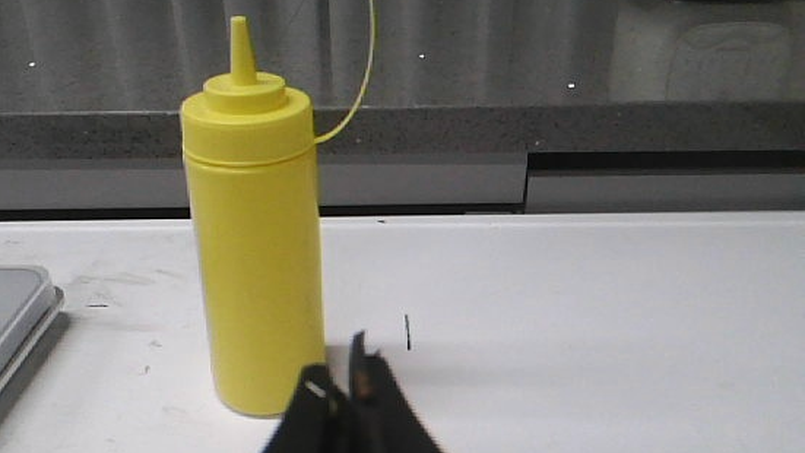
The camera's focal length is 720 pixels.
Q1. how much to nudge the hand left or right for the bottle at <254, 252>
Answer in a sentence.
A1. The horizontal offset in the image from the tool tip to the bottle at <254, 252> is 4.1 centimeters left.

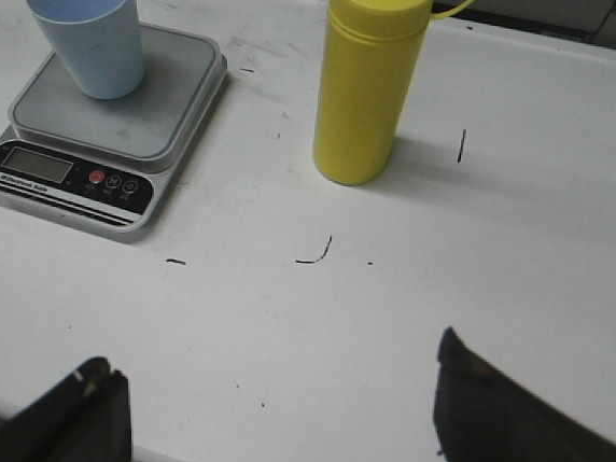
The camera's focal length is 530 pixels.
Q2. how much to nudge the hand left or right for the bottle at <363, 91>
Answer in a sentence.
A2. The horizontal offset in the image from the tool tip to the bottle at <363, 91> is 5.6 centimeters right.

